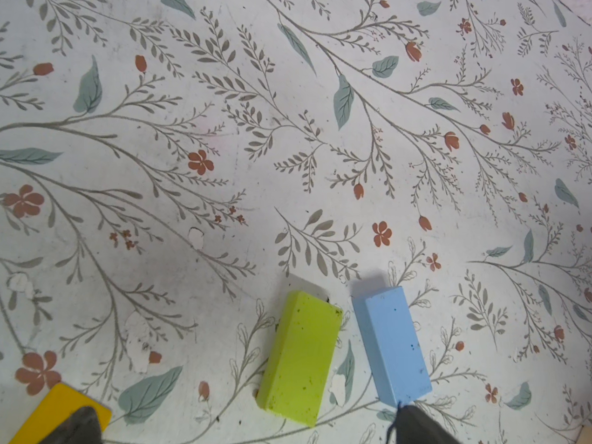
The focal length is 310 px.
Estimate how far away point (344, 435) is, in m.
0.18
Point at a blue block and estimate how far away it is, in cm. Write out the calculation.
Location: (400, 373)
Opposite edges: (367, 354), (417, 340)
Apparent span = √((417 − 367)² + (354 − 340)²) = 52 px
Actual span ≈ 3.2 cm
Distance from the camera = focal length × actual span / apparent span = 310 × 3.2 / 52 = 19.1 cm
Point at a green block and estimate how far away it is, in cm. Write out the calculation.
Location: (291, 391)
Opposite edges: (272, 348), (329, 366)
Apparent span = √((329 − 272)² + (366 − 348)²) = 60 px
Actual span ≈ 3.2 cm
Distance from the camera = focal length × actual span / apparent span = 310 × 3.2 / 60 = 16.5 cm
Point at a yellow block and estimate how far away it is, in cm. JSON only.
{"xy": [64, 400], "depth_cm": 14.1}
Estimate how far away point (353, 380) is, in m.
0.19
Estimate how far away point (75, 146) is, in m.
0.17
